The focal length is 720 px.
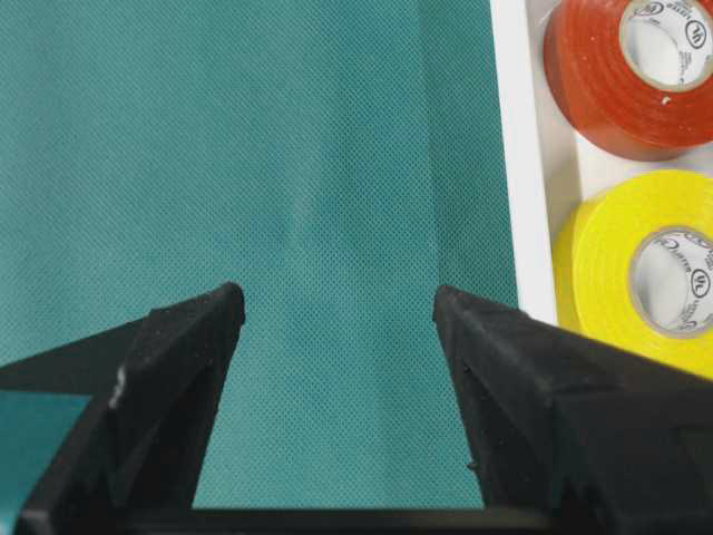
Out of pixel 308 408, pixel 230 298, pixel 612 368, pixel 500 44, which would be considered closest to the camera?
pixel 612 368

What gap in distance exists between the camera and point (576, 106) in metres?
0.243

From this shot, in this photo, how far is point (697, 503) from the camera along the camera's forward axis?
0.079 meters

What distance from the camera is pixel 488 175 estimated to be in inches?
9.74

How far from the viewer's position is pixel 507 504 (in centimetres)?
11.6

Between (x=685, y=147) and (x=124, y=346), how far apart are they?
200 millimetres

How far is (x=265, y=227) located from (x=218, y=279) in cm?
2.2

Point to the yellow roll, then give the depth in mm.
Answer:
(646, 269), 251 mm

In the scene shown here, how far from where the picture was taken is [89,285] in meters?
0.224

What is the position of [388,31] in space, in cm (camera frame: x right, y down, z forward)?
(1.3, -8.4, 24.8)

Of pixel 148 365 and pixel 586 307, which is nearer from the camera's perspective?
pixel 148 365

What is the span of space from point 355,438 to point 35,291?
109 millimetres

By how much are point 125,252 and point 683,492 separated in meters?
0.185

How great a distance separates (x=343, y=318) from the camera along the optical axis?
235mm

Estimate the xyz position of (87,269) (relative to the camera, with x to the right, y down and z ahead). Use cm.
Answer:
(-8.2, -0.3, 22.4)

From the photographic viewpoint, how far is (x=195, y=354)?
12.3cm

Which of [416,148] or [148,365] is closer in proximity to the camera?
[148,365]

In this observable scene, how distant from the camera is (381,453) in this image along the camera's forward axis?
0.761 feet
